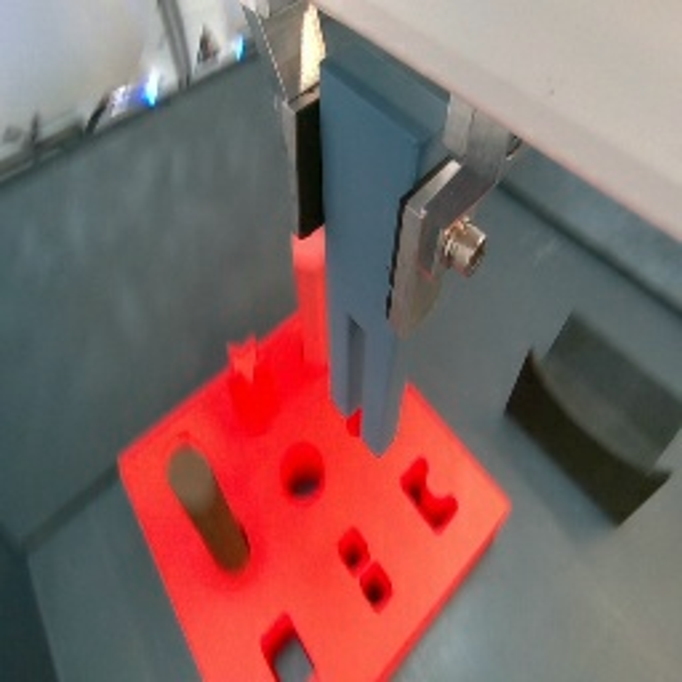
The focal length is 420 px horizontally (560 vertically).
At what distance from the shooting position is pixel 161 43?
1.808ft

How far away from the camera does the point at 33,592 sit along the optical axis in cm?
34.9

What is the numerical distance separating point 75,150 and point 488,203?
0.49 metres

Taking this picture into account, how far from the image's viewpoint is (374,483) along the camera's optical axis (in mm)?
335

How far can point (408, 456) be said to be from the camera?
345mm

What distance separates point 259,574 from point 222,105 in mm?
344

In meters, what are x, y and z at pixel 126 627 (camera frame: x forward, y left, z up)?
(0.335, 0.168, -0.173)

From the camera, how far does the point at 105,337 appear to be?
39.0 cm

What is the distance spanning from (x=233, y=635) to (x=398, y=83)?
28.1 cm

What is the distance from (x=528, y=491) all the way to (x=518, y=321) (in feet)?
0.51

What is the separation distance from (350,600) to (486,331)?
0.28m

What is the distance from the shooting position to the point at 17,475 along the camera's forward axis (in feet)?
1.19

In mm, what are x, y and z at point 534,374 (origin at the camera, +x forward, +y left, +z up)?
(366, -177, -20)

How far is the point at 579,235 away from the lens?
522mm

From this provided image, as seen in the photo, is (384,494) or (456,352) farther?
(456,352)

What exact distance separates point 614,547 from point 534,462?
0.08m

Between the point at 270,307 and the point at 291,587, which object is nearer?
the point at 291,587

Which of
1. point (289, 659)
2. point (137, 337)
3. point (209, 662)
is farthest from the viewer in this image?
point (137, 337)

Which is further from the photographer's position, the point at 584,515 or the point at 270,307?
the point at 270,307

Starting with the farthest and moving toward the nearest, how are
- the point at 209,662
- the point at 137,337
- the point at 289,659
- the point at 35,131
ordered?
the point at 35,131
the point at 137,337
the point at 289,659
the point at 209,662

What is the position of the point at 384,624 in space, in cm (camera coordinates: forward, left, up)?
(28.6, -3.6, -14.5)

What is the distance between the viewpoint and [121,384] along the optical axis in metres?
0.40

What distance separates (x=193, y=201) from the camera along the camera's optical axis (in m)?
0.42
